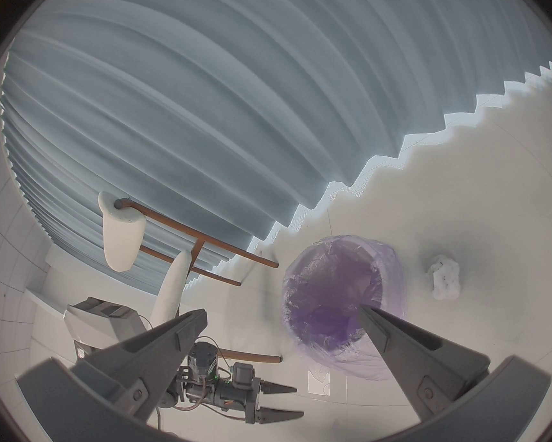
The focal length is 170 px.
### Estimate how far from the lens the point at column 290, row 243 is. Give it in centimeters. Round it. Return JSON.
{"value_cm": 83}

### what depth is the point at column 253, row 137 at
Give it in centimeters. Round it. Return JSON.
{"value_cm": 55}

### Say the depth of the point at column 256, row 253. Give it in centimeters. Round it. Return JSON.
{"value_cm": 103}

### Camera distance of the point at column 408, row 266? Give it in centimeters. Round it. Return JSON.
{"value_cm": 37}

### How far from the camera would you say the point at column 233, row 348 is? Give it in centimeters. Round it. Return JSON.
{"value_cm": 74}

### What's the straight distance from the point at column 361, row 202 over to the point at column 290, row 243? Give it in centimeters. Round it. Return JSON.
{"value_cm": 39}

